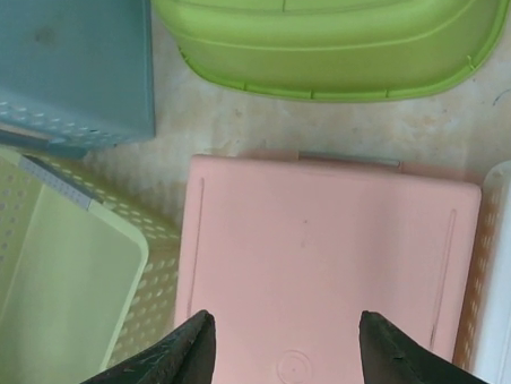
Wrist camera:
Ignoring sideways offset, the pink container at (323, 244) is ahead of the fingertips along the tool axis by 11 centimeters.
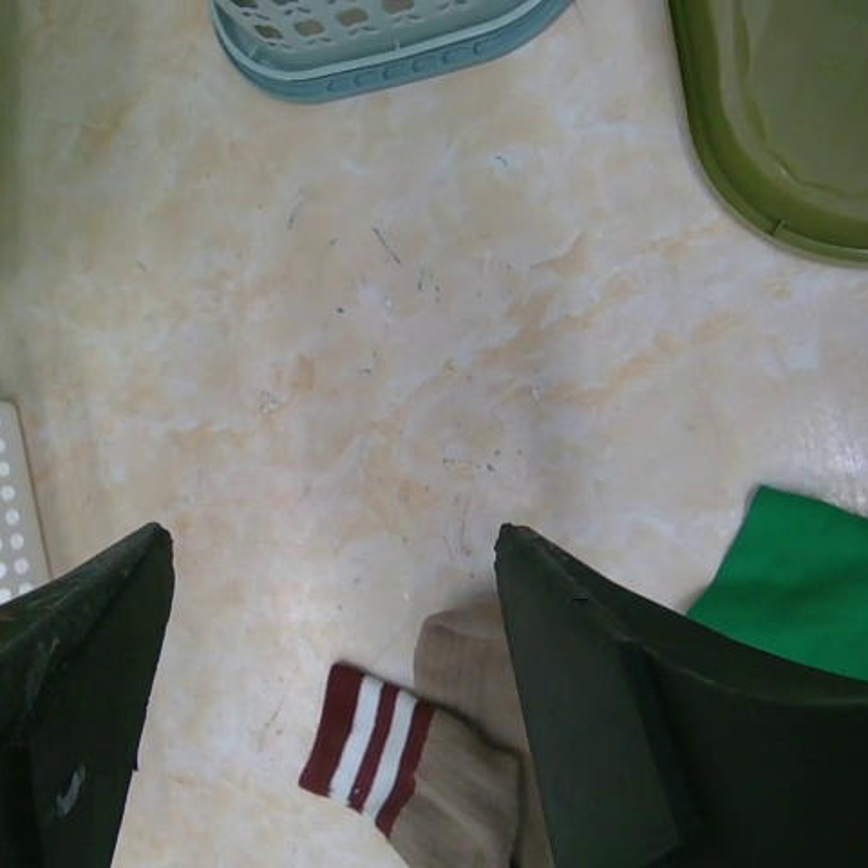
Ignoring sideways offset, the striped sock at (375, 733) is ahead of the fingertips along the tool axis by 3 centimeters.
